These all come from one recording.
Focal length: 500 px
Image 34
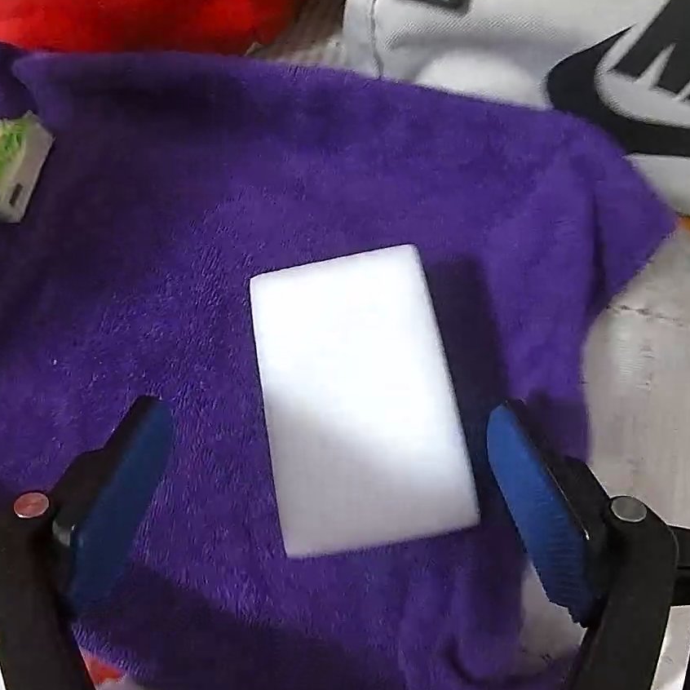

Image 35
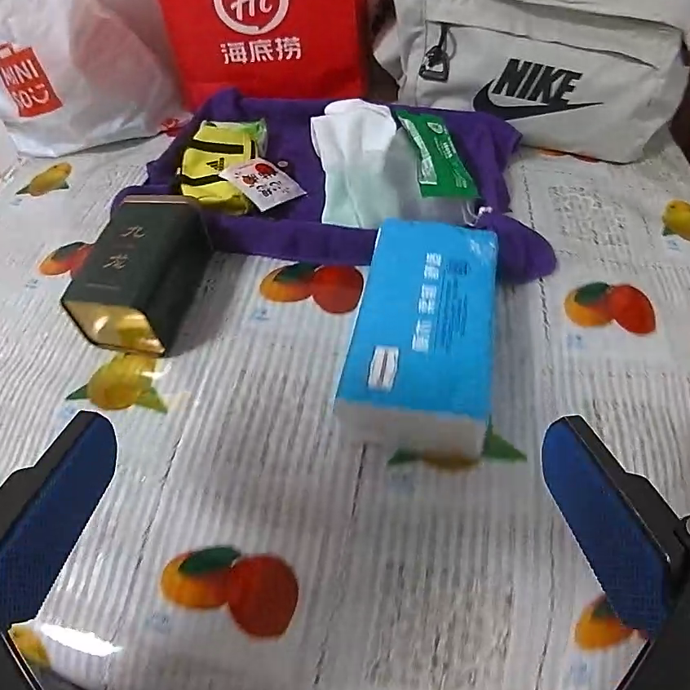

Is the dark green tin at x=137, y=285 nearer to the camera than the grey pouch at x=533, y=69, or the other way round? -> dark green tin
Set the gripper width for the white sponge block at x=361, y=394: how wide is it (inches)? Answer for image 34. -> 2.0
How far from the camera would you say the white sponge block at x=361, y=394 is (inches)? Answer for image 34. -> 5.0
